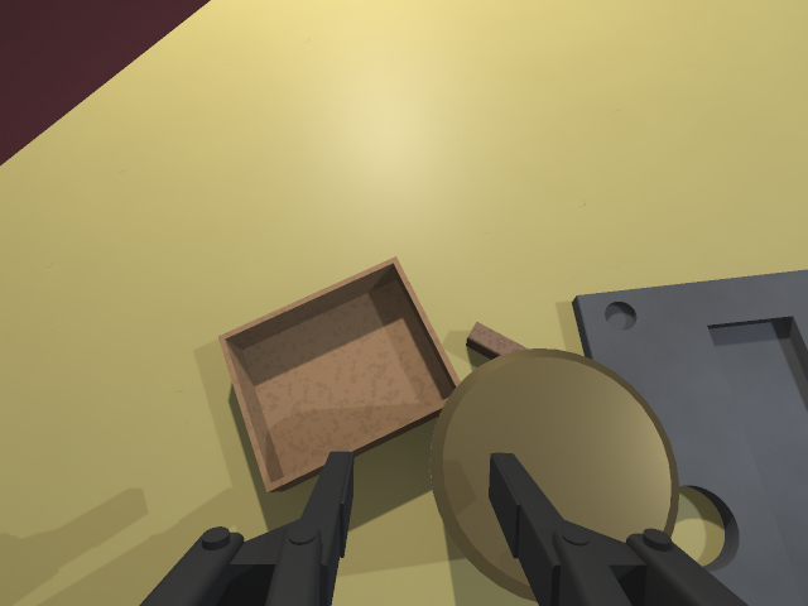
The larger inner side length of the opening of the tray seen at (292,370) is 10.2 cm.
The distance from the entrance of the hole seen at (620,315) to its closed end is 0.5 cm.
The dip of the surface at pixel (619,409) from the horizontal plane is 0 degrees.
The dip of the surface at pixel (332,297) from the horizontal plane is 89 degrees.
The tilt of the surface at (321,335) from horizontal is 0 degrees.
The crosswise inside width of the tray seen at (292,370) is 8.1 cm.
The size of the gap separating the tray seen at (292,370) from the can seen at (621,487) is 0.3 cm.
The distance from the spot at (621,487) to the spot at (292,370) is 18.4 cm.
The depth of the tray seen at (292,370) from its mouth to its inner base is 2.3 cm.
